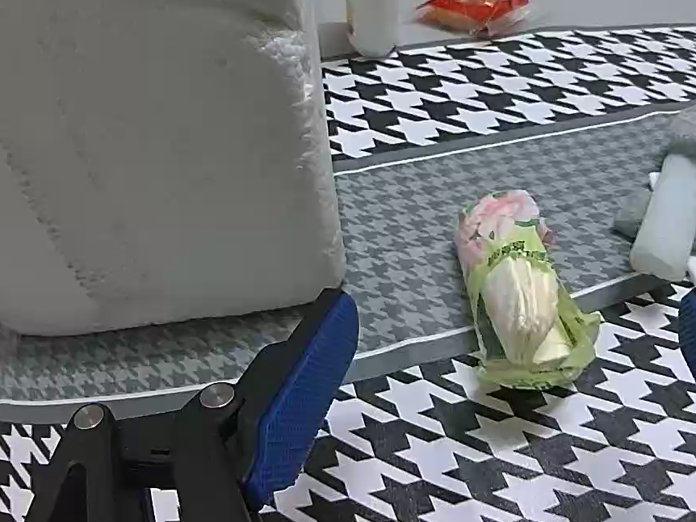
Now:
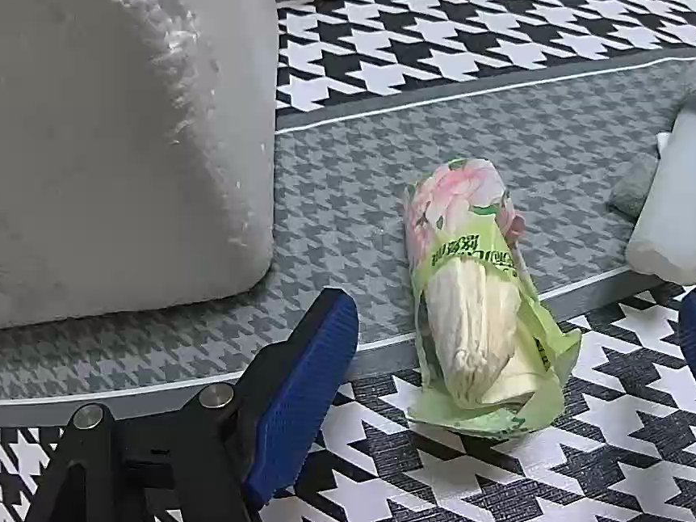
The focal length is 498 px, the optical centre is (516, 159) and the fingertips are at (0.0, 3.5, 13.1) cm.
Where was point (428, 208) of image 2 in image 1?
[479, 226]
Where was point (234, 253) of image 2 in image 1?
[324, 262]
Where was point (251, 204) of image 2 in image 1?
[337, 223]
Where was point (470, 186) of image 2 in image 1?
[512, 208]
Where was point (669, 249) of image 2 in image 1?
[662, 256]
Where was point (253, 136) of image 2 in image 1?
[330, 172]
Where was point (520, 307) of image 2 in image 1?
[557, 291]
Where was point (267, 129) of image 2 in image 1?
[331, 170]
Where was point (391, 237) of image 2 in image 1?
[441, 255]
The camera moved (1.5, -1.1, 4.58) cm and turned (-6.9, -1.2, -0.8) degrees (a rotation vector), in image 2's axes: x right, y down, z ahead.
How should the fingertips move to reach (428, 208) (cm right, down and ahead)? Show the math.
In image 1: (479, 226)
Lens distortion: small
With the camera's turn undone = (479, 226) rotated by (6.9, 1.2, 0.8) degrees = (489, 165)
Parallax in x = 489 - 428 = 61 px
Pixels from centre = 489 - 516 = -27 px
Depth = (focal length × move right - pixels from centre × move ahead) / parallax = (498 × 1.5 - (-27) × 4.58) / 61 = (747 - (-123.66)) / 61 = 870.66 / 61 = 14.3 cm
Right of the camera = (x - centre x) × depth / focal length = (428 - 516) × 14.3 / 498 = -2.5 cm
Down from the camera = (y - centre y) × depth / focal length = (208 - 159) × 14.3 / 498 = 1.4 cm
Offset = (right, down, depth) - fingertips = (-2.5, 1.4, 14.3) - (0.0, 3.5, 13.1) = (-2.5, -2.1, 1.2) cm
Between the fingers? no
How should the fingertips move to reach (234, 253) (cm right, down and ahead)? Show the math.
In image 1: (324, 262)
Lens distortion: too large to triangulate
Depth ≈ 12.4 cm
Right of the camera ≈ -8.1 cm
Down from the camera ≈ 2.7 cm
Offset = (right, down, depth) - fingertips = (-8.1, 2.7, 12.4) - (0.0, 3.5, 13.1) = (-8.1, -0.8, -0.7) cm
Between the fingers? no
